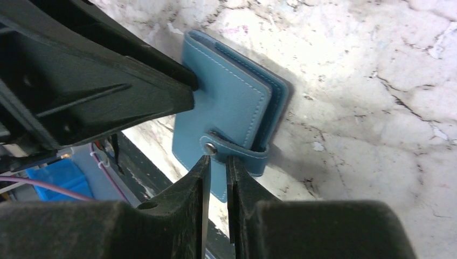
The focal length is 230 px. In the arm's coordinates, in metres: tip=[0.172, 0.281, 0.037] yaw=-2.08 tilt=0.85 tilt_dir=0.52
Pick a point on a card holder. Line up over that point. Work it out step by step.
Card holder: at (228, 105)
Going straight down, the gripper lands at: (222, 158)
Offset right in the picture: about 0.000 m
Offset up in the picture: about 0.035 m
Picture right, in the arm's axes = (cos(yaw), sin(yaw)) = (cos(-2.08), sin(-2.08)) = (-0.487, -0.873)
Picture up, in the arm's axes = (-sin(yaw), cos(yaw)) = (0.873, -0.487)
Move = offset right * picture right + offset up * picture up = 0.000 * (-0.487, -0.873) + 0.035 * (0.873, -0.487) = (0.031, -0.017) m
New position = tip + move = (0.172, 0.281) + (0.031, -0.017) = (0.203, 0.264) m
Length of the move = sqrt(0.031^2 + (-0.017)^2) = 0.035 m
Already lined up (within 0.02 m)? 0.035 >= 0.02, so no
